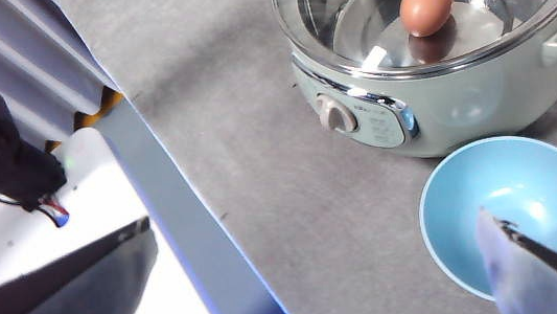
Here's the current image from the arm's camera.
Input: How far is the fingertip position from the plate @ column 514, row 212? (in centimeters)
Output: 28.2
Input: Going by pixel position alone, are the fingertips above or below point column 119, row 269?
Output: above
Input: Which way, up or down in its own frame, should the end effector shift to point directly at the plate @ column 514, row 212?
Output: down
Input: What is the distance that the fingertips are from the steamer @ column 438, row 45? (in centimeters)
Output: 32.7
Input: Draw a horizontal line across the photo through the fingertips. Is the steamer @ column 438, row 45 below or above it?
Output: above
